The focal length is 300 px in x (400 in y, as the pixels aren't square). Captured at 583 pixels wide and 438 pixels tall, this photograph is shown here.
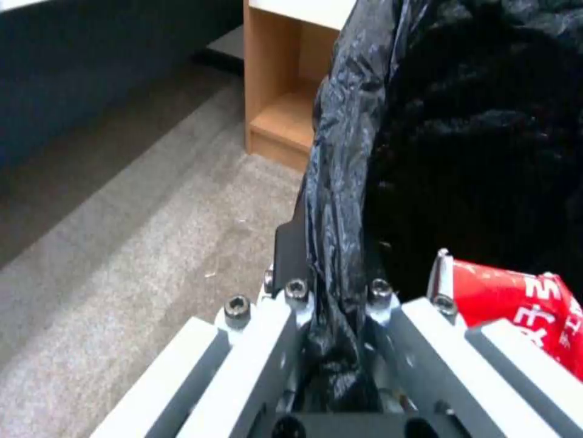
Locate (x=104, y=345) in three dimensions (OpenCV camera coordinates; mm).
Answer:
(-288, 147, 454)

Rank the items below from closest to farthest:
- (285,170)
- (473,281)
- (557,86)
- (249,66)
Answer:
(473,281), (557,86), (249,66), (285,170)

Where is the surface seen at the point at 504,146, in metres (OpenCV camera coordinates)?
(0.132, -0.034, 0.181)

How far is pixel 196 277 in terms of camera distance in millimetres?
543

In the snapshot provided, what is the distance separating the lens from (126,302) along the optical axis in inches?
19.71

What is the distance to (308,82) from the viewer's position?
0.914m

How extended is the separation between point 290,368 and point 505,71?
16.9 centimetres

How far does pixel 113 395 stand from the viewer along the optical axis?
1.359ft

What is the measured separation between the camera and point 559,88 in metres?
0.159

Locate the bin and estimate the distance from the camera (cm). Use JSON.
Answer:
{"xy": [461, 140], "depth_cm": 18.2}

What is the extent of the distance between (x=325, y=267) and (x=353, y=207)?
0.017m

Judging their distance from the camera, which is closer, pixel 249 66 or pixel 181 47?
pixel 181 47

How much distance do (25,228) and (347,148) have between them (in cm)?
72.0

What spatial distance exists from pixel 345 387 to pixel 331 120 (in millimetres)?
65

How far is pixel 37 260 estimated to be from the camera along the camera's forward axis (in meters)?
0.533

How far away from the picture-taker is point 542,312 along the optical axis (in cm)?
12.4

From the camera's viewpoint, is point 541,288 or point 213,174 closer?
point 541,288

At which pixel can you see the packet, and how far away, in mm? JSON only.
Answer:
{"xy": [516, 305], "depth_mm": 125}

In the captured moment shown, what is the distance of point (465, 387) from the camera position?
0.198 feet
